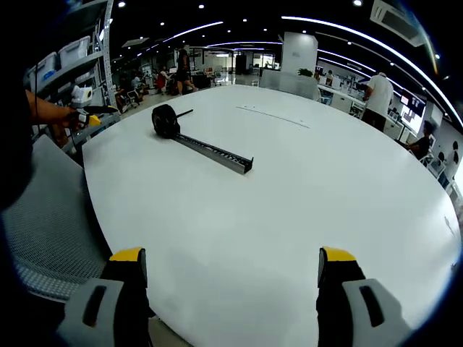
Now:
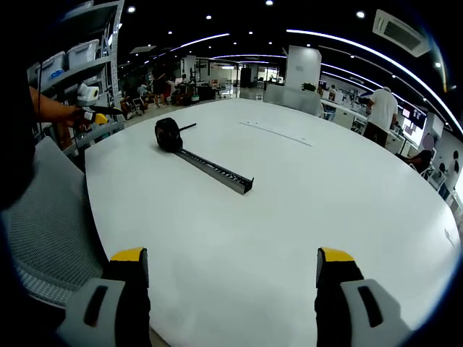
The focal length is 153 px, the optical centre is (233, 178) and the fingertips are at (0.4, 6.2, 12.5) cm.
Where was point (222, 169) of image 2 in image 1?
[221, 151]
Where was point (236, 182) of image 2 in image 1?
[236, 162]
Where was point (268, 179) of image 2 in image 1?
[267, 160]
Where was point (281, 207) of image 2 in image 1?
[281, 186]
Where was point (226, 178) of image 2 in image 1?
[226, 159]
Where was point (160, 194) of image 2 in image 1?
[160, 179]
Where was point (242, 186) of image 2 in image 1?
[241, 166]
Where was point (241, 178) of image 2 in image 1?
[241, 159]
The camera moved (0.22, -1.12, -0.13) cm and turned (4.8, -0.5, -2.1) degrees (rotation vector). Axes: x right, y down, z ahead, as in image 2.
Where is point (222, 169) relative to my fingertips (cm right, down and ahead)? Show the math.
In image 1: (221, 151)
Lens distortion: small
Without the rotation = (221, 151) rotated by (-4.8, 0.5, 2.1) degrees = (223, 164)
Shift in y = 164 - 169 = -5 px, too small to triangulate
Depth: about 30.5 cm
Right of the camera = (x - centre x) * depth / focal length = (222 - 233) * 30.5 / 153 = -2.2 cm
Down from the camera = (y - centre y) * depth / focal length = (169 - 178) * 30.5 / 153 = -1.8 cm
Offset = (right, down, depth) - fingertips = (-2.2, -1.8, 30.5) - (0.4, 6.2, 12.5) = (-2.6, -8.0, 18.0) cm
Between the fingers? no
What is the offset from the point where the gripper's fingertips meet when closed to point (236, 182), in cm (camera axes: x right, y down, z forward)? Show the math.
In image 1: (236, 162)
Lens distortion: small
Without the rotation = (236, 162) rotated by (-4.8, 0.5, 2.1) degrees = (238, 175)
Shift in y = 175 - 182 = -7 px, too small to triangulate
Depth: about 27.1 cm
Right of the camera: about 0.7 cm
Down from the camera: about 0.8 cm
Offset = (right, down, depth) - fingertips = (0.7, 0.8, 27.1) - (0.4, 6.2, 12.5) = (0.3, -5.4, 14.6) cm
Between the fingers? no
